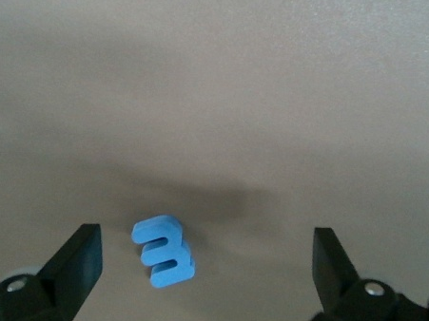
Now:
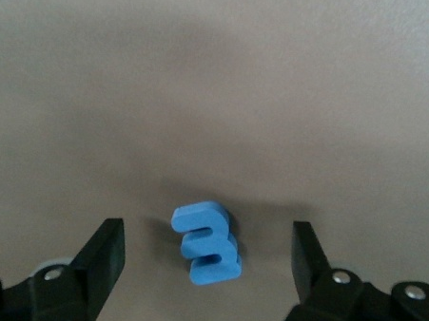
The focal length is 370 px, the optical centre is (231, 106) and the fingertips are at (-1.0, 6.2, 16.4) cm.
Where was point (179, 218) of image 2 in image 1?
[138, 232]
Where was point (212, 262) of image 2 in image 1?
[169, 267]
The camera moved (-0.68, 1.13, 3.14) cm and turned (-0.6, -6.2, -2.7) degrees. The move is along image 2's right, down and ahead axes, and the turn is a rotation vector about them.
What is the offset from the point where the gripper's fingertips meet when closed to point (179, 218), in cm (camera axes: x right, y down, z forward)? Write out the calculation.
Same point in image 1: (138, 232)
Lens distortion: small
With the camera's turn undone = (138, 232) rotated by (0.6, 6.2, 2.7) degrees = (174, 222)
Parallax in x = 174 - 179 = -5 px, too small to triangulate
Estimated depth ~ 15.8 cm
Right of the camera = (x - centre x) * depth / focal length = (179 - 231) * 15.8 / 370 = -2.2 cm
Down from the camera = (y - centre y) * depth / focal length = (218 - 106) * 15.8 / 370 = 4.8 cm
From the fingertips = (right, down, depth) - fingertips = (-2.2, 4.8, 15.8) - (-1.0, 6.2, 16.4) = (-1.2, -1.4, -0.6) cm
Between the fingers? maybe
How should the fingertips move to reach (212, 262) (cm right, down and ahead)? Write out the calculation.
Same point in image 1: (169, 267)
Lens distortion: small
With the camera's turn undone = (169, 267) rotated by (0.6, 6.2, 2.7) degrees = (202, 258)
Parallax in x = 202 - 212 = -10 px
Pixels from centre = 202 - 231 = -29 px
Depth = (focal length * move right - pixels from centre * move ahead) / parallax = (370 * (-0.68) - (-29) * 3.14) / (-10) = (-251.6 - (-91.06)) / (-10) = -160.54 / (-10) = 16.1 cm
Right of the camera = (x - centre x) * depth / focal length = (212 - 231) * 16.1 / 370 = -0.8 cm
Down from the camera = (y - centre y) * depth / focal length = (262 - 106) * 16.1 / 370 = 6.8 cm
From the fingertips = (right, down, depth) - fingertips = (-0.8, 6.8, 16.1) - (-1.0, 6.2, 16.4) = (0.2, 0.6, -0.3) cm
Between the fingers? yes
